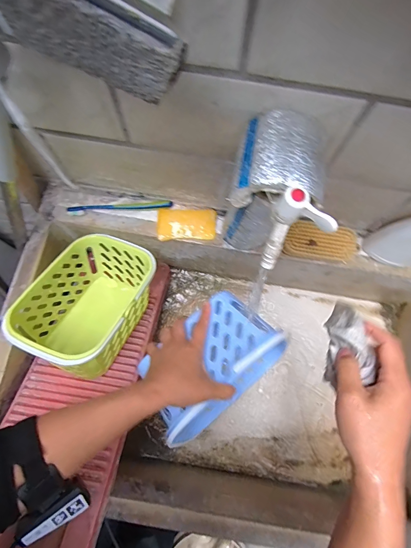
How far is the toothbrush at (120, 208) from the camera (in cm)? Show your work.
Opposite edges: (66, 211), (173, 204)
True size parallel to the image plane ≈ 19.3 cm
Size in the image = √((173 - 66)² + (211 - 204)²) = 107 px
Focal length ≈ 320 px
Distance = focal length · true size / size in the image = 320 · 19.3 / 107 = 57.7 cm
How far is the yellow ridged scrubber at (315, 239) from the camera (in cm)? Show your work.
Opposite edges: (286, 236), (358, 248)
True size parallel to the image plane ≈ 12.4 cm
Size in the image = √((358 - 286)² + (248 - 236)²) = 73 px
Distance = focal length · true size / size in the image = 320 · 12.4 / 73 = 54.4 cm
